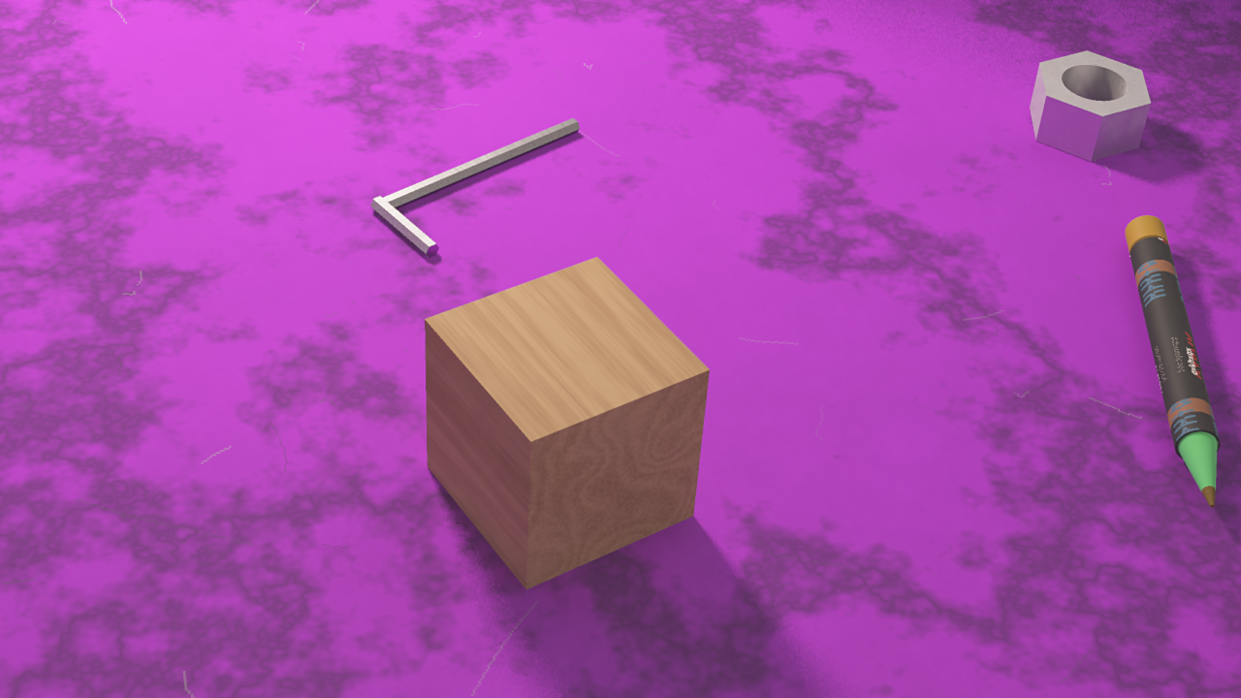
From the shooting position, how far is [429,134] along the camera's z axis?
59.8 centimetres

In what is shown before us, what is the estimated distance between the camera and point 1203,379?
51.7 centimetres

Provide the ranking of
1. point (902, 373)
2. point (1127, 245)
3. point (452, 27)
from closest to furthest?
1. point (902, 373)
2. point (1127, 245)
3. point (452, 27)

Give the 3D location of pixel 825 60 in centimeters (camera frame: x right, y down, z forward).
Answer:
(6.7, -9.4, 64.2)

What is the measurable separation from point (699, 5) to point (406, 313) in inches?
7.41

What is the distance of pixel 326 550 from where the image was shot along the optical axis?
466mm

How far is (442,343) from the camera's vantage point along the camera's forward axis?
0.454 metres

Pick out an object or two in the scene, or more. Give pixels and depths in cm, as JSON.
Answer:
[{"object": "block", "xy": [563, 419], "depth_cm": 43.5}, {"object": "hex key", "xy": [459, 175], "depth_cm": 57.8}]

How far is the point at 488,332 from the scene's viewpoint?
0.456m

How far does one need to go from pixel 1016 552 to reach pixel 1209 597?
0.152 ft

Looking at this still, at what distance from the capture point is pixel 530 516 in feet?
1.459

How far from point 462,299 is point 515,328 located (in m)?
0.085

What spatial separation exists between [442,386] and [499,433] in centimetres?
2.7

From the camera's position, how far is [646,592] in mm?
462

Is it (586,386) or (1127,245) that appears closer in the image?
(586,386)

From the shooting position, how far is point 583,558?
0.466 meters

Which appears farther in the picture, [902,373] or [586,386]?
[902,373]

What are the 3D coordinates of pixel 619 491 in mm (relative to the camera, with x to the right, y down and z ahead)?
(0, 33, 458)
